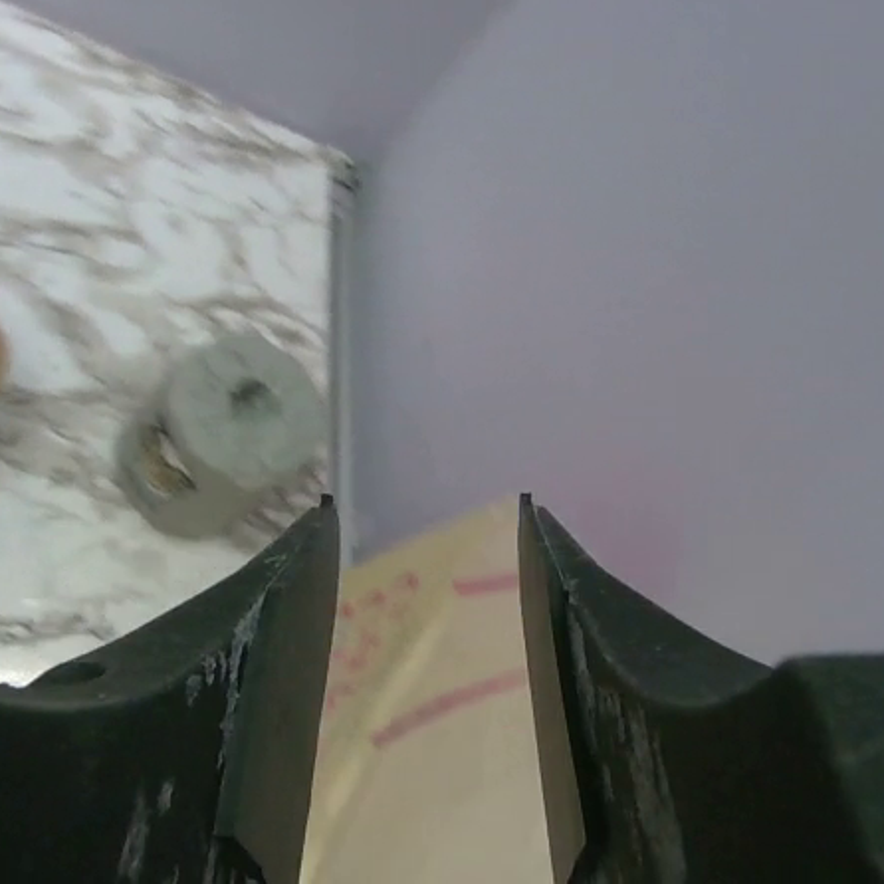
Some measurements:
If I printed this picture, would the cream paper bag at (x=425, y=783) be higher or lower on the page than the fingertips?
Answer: lower
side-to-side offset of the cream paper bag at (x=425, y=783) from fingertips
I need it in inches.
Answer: left by 0.3 inches
